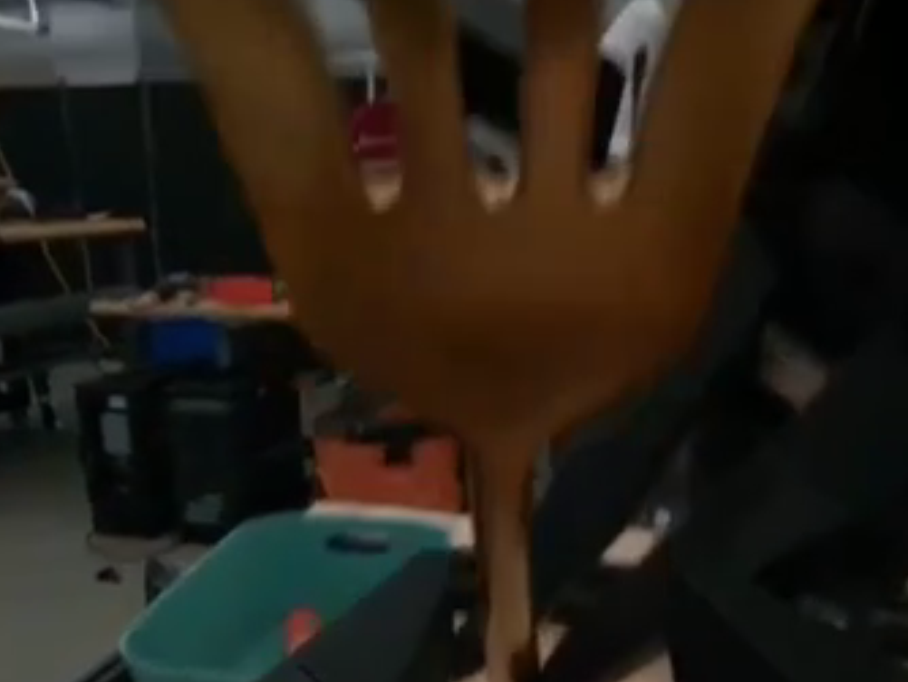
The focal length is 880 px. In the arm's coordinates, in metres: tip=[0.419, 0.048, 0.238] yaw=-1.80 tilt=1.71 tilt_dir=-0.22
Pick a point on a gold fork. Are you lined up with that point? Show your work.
Gold fork: pixel (498, 335)
Spot straight below the gripper: (576, 596)
Offset right in the image ≈ -0.010 m
Offset up in the image ≈ -0.006 m, ignoring height (the point only appears above the landing spot because of the viewpoint)
Image right, in the arm's axes = (cos(yaw), sin(yaw)) = (cos(-1.80), sin(-1.80)) = (-0.227, -0.974)
Image up, in the arm's axes = (-sin(yaw), cos(yaw)) = (0.974, -0.227)
Move = offset right × image right + offset up × image up = -0.010 × (-0.227, -0.974) + (-0.006) × (0.974, -0.227) = (-0.004, 0.011) m
New position = tip + move = (0.419, 0.048) + (-0.004, 0.011) = (0.415, 0.059) m
Distance to move = √((-0.004)² + 0.011²) = 0.012 m
Lined up (within 0.02 m)? 0.012 < 0.02, so yes
